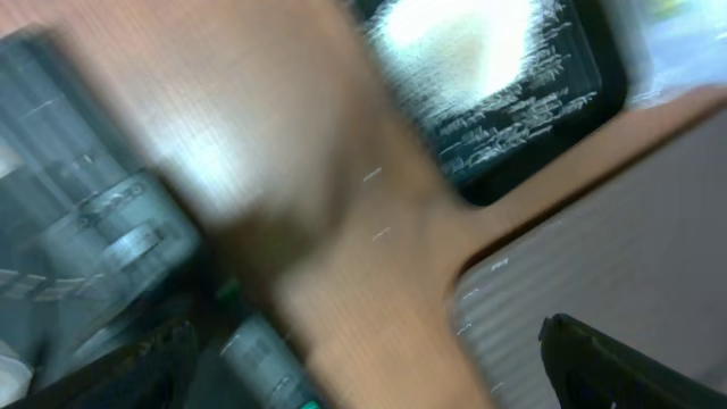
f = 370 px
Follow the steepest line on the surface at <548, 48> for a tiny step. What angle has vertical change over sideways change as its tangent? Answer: About 1 deg
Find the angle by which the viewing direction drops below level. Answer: About 74 deg
